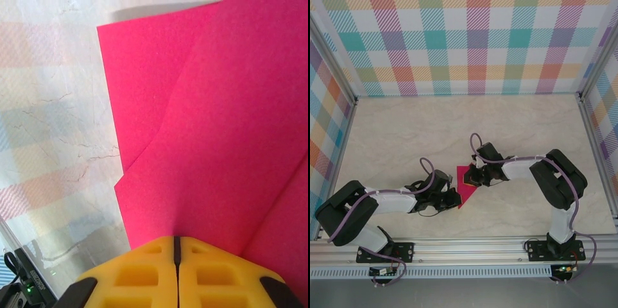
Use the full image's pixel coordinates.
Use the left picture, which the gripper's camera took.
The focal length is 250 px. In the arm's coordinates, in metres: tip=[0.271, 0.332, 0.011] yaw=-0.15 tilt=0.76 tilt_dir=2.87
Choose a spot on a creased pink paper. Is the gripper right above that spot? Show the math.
Creased pink paper: pixel (241, 128)
Where the gripper would land: (181, 247)
Error right in the image: about 0.021 m
Error up in the image: about 0.050 m
Image right, in the arm's axes = (cos(yaw), sin(yaw)) = (cos(-0.15), sin(-0.15)) = (0.989, -0.149)
Image up, in the arm's axes = (-sin(yaw), cos(yaw)) = (0.149, 0.989)
Move = error right * image right + error up * image up = 0.021 * (0.989, -0.149) + 0.050 * (0.149, 0.989) = (0.028, 0.046) m
Target = tip + move = (0.271, 0.332) + (0.028, 0.046) = (0.299, 0.378) m
Length of the move = sqrt(0.028^2 + 0.046^2) = 0.054 m
Lined up (within 0.02 m)? 0.054 >= 0.02, so no
